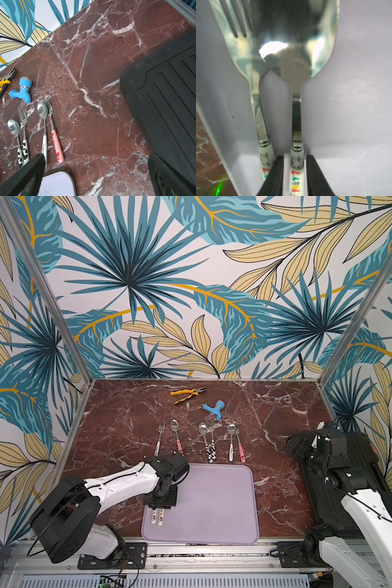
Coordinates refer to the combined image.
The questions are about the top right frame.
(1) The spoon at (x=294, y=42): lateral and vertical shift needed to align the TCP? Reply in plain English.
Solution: 0.0 inches to the left and 3.4 inches up in the gripper frame.
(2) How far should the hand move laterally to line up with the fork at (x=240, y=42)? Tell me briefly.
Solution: My estimate is 1.1 inches to the left.
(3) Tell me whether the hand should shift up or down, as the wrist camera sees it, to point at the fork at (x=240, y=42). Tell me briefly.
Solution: Shift up, then it points at the fork at (x=240, y=42).
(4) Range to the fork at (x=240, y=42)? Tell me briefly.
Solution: The fork at (x=240, y=42) sits about 2.3 inches away.
